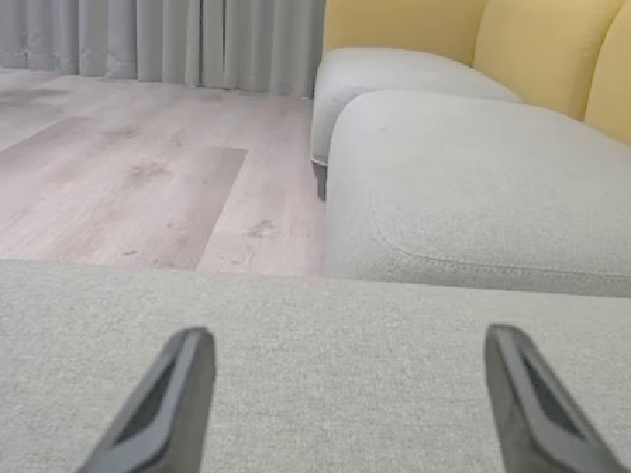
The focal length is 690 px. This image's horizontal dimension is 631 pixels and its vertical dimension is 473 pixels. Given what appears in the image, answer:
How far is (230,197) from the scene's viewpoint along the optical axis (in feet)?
6.271

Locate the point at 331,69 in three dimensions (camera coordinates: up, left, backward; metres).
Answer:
(0.523, -0.053, -2.212)

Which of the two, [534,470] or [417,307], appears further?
[417,307]

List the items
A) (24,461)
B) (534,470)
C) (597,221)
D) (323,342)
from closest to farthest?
(534,470), (24,461), (323,342), (597,221)

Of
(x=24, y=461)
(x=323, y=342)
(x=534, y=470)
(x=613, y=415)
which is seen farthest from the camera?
(x=323, y=342)

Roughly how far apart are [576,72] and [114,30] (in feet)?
8.745

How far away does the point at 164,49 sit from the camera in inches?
146.04

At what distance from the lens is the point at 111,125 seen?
264.3cm

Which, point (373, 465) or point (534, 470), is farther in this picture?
point (373, 465)

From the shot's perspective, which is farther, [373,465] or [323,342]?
[323,342]

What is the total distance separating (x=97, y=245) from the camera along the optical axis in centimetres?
149.0

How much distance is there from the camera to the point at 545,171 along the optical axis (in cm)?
89.0

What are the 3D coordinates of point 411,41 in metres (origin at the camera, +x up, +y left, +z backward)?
(0.784, -0.391, -2.825)

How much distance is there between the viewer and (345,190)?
999mm

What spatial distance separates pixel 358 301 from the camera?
17.49 inches

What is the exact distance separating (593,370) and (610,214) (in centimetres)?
43.6

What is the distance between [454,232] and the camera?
699 millimetres

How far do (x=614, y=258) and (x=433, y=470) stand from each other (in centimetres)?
47.9

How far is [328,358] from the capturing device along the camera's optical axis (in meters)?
0.360

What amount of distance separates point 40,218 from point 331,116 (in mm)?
776

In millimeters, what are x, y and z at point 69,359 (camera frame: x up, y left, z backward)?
(-62, 123, -346)

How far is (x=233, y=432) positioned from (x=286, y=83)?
3.588 meters

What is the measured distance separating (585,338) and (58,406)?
0.298 m
